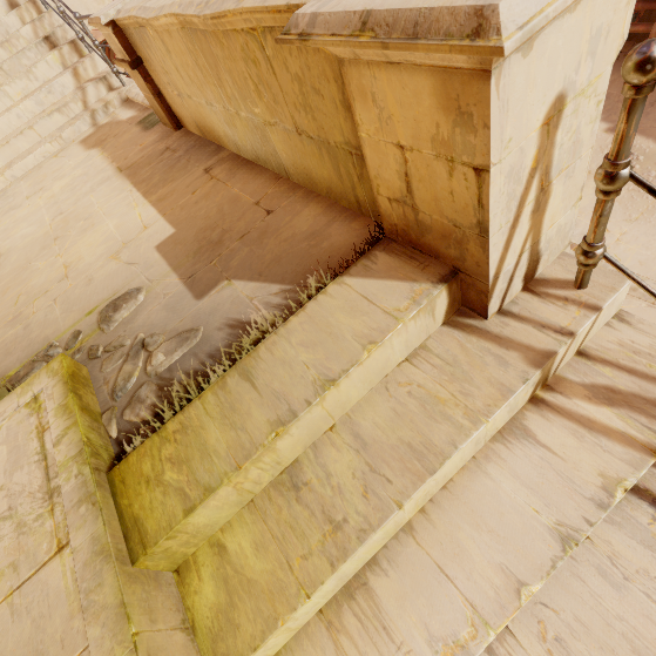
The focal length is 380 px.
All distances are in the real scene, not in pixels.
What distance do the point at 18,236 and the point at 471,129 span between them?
512 cm

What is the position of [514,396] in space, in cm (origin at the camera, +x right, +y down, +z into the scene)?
(78, 29, 160)

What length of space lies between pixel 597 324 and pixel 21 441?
297cm

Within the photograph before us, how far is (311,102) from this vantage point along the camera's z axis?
1.99 m

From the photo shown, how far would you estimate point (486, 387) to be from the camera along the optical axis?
1.66m

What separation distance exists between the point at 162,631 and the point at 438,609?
40.9 inches

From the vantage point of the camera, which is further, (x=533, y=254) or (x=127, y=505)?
(x=533, y=254)

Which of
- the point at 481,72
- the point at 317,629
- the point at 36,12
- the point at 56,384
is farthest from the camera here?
the point at 36,12

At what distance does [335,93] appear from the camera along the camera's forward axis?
1788mm

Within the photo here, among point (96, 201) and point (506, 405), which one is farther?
point (96, 201)

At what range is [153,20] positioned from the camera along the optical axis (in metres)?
2.83

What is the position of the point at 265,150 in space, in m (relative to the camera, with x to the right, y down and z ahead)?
(-0.49, -1.37, 2.94)

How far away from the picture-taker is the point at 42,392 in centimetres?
212

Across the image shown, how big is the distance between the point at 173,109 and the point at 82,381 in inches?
137

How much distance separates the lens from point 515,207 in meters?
1.43

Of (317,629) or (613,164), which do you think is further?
(317,629)

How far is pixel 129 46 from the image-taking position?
3.81 metres

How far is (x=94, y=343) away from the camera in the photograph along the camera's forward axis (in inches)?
101

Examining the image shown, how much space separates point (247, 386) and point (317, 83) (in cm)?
150

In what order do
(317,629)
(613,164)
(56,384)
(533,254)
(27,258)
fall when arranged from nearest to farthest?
(613,164) → (317,629) → (533,254) → (56,384) → (27,258)

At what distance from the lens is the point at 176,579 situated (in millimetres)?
1592

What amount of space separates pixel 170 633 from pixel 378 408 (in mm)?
1193

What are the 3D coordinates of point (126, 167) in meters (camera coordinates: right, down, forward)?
(-2.38, -1.88, 4.36)
